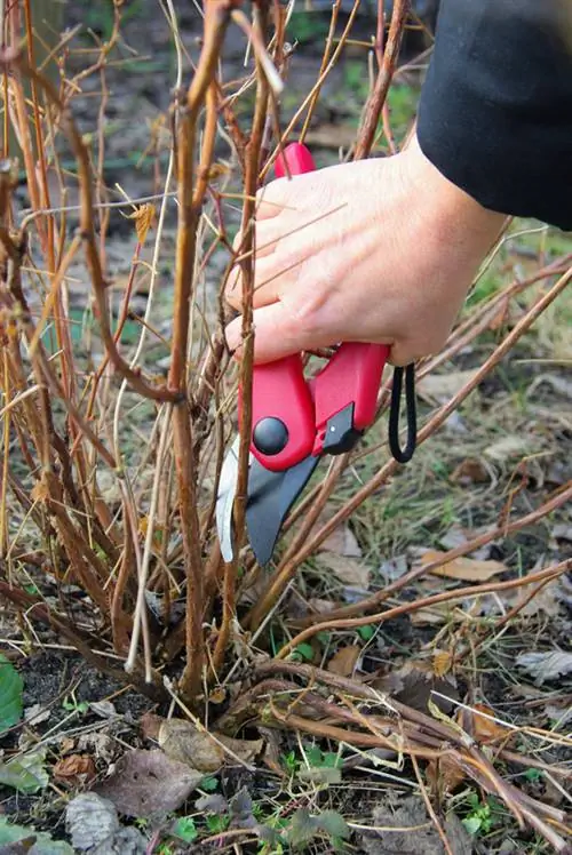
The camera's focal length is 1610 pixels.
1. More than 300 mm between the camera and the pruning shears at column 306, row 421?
yes
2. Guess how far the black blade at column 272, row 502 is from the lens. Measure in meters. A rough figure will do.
About 0.73 m.
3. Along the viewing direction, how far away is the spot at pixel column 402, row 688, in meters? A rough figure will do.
The depth is 0.79 m.
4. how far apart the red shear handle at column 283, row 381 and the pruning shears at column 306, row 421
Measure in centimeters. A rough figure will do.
Around 2 cm.
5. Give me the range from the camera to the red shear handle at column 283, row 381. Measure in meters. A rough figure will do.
It's about 0.72 m away.
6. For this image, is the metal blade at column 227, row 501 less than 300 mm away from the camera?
no
